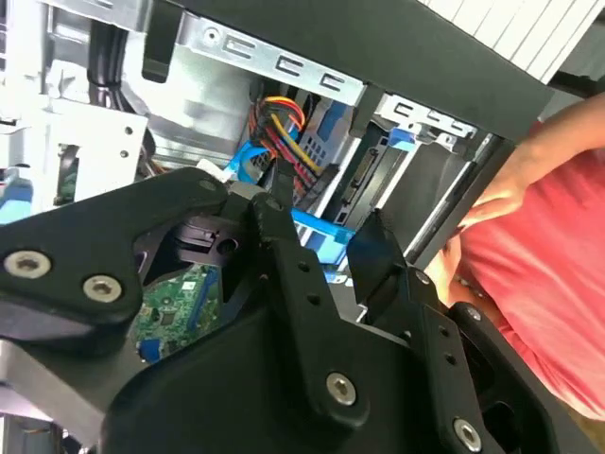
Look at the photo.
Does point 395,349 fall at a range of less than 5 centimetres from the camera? no
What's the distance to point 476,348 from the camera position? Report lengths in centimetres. Point 476,348 lies at roughly 10.4 centimetres from the camera.
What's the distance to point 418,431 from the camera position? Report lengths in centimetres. Point 418,431 sits 6.9 centimetres from the camera.
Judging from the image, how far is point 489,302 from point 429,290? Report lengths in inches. The 3D distance between point 489,302 and point 429,290 comes to 30.7 inches.
